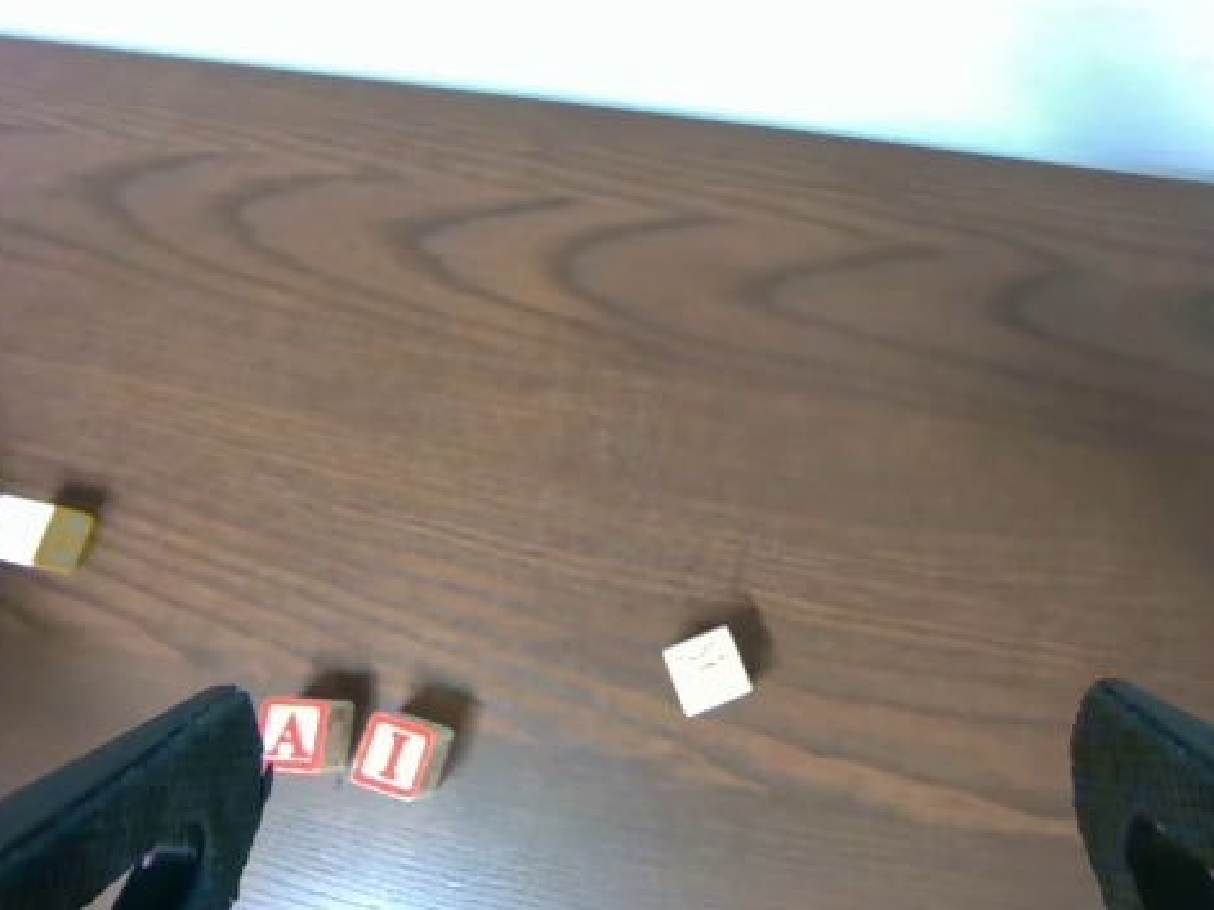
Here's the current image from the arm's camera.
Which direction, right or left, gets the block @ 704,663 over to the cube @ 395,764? left
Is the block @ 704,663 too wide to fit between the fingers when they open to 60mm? no
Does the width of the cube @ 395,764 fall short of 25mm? no
